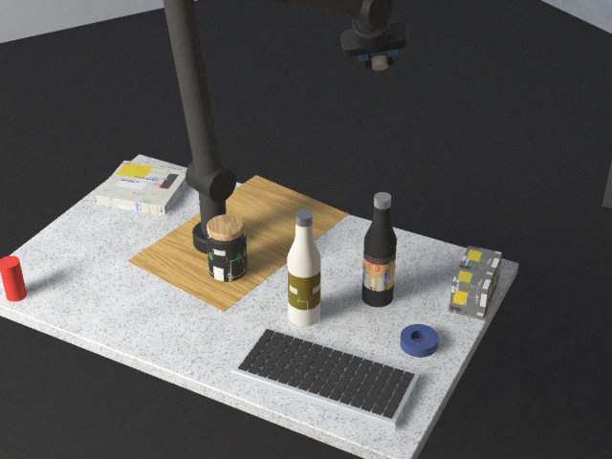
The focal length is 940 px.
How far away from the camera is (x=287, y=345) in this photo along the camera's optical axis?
1.661 meters

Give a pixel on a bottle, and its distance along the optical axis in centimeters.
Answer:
[380, 255], 170.1 centimeters

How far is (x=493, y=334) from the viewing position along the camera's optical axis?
2.664 metres

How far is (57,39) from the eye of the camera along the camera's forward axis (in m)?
4.312

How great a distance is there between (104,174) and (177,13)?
6.063ft

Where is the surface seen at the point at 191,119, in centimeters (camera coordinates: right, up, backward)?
(-21.1, 20.4, -173.0)

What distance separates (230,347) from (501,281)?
0.551 metres

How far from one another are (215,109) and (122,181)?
5.614 feet

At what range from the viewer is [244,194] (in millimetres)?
2087

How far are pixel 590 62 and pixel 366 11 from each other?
8.608 feet

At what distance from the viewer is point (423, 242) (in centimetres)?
194.1

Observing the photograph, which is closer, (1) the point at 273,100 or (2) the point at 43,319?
(2) the point at 43,319

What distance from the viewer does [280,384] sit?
5.205 feet

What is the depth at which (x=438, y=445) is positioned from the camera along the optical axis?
7.645 ft

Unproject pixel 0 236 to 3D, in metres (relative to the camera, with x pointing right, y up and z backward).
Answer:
(-0.995, -0.023, -3.053)

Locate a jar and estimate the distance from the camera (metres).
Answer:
[227, 248], 1.779 metres

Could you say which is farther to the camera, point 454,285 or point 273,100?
point 273,100

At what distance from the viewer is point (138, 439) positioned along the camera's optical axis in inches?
92.40

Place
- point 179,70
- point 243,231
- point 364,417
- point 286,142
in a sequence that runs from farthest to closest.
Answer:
1. point 286,142
2. point 243,231
3. point 179,70
4. point 364,417
